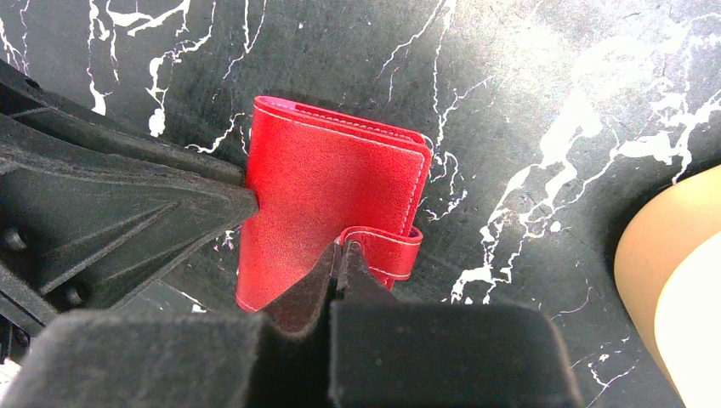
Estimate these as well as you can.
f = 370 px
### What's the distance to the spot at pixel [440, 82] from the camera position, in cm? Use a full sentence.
In camera coordinates, the spot at pixel [440, 82] has a depth of 15 cm.

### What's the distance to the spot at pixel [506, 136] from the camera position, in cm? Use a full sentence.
In camera coordinates, the spot at pixel [506, 136] has a depth of 15 cm.

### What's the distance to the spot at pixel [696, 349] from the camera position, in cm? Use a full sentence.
In camera coordinates, the spot at pixel [696, 349] has a depth of 12 cm.

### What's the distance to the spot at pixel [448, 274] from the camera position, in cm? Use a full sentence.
In camera coordinates, the spot at pixel [448, 274] has a depth of 18 cm.

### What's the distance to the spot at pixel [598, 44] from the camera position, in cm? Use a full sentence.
In camera coordinates, the spot at pixel [598, 44] has a depth of 13 cm.

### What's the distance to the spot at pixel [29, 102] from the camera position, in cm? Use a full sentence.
In camera coordinates, the spot at pixel [29, 102] has a depth of 11 cm.

